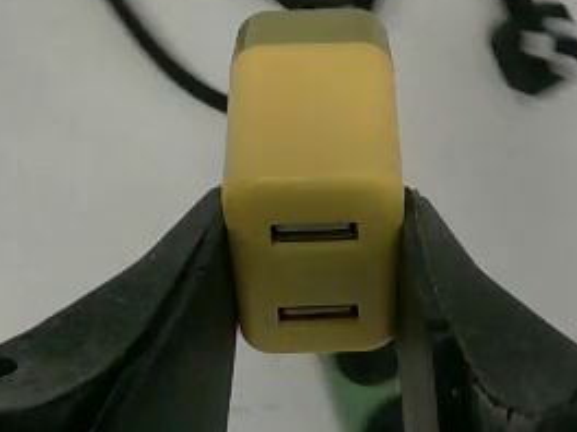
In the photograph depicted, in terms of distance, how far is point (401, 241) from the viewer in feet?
0.404

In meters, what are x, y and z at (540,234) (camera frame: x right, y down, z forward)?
(0.119, 0.009, 0.401)

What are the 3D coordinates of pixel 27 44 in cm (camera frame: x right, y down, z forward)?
(-10.1, -6.7, 33.5)

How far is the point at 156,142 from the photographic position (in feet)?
1.167

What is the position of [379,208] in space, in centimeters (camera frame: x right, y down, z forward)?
(1.3, -0.1, 12.4)

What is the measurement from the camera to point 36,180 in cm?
35.1

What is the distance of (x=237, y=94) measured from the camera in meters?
0.135

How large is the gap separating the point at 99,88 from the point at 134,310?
0.265 m

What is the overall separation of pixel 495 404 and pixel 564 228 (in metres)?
0.382

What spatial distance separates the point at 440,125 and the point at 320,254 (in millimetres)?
260

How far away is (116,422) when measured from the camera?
68 millimetres

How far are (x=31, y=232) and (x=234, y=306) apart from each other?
24.6 cm

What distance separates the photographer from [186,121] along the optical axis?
0.355 metres

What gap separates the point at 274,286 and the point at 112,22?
0.768 feet

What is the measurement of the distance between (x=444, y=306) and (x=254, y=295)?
45 mm

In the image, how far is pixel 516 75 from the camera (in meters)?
0.366

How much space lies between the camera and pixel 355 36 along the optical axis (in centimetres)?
14.1

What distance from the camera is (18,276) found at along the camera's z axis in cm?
36.2
